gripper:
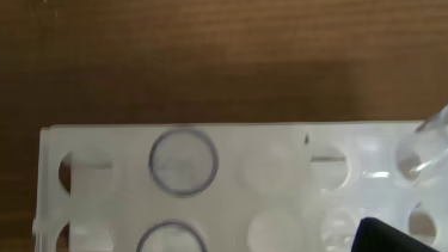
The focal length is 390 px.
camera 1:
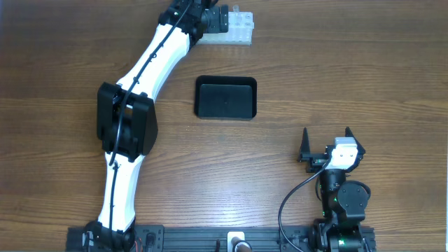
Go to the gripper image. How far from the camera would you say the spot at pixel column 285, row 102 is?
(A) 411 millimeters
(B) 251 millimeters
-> (B) 251 millimeters
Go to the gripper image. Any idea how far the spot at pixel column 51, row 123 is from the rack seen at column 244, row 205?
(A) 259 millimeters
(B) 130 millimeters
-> (B) 130 millimeters
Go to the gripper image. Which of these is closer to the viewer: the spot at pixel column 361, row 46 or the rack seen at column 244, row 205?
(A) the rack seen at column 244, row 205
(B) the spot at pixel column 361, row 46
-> (A) the rack seen at column 244, row 205
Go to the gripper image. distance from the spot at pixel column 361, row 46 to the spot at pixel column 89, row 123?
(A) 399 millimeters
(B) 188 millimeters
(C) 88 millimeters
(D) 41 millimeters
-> (B) 188 millimeters
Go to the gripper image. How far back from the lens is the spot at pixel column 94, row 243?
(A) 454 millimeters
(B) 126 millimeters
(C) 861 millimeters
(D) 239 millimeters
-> (B) 126 millimeters
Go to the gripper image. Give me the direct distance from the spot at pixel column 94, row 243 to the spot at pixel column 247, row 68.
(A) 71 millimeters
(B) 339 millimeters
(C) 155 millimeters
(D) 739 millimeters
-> (C) 155 millimeters
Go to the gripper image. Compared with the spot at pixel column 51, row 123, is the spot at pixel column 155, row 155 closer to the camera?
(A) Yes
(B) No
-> (A) Yes
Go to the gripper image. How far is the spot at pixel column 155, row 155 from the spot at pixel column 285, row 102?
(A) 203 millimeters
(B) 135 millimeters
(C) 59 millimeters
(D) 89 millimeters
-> (B) 135 millimeters
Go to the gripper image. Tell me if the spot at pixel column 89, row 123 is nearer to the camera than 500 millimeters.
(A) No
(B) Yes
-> (B) Yes
